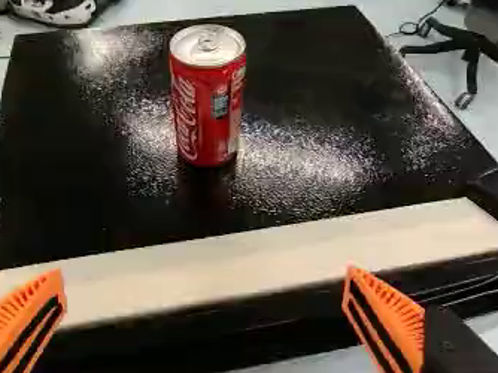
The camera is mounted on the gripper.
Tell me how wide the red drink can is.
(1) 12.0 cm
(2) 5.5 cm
(2) 5.5 cm
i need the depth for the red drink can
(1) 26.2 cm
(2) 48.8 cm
(1) 26.2 cm
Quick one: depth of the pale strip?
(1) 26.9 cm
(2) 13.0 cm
(1) 26.9 cm
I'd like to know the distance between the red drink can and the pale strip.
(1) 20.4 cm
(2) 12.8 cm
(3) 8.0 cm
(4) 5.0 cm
(2) 12.8 cm
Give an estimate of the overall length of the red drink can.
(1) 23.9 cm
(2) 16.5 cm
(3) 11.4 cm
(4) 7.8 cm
(3) 11.4 cm
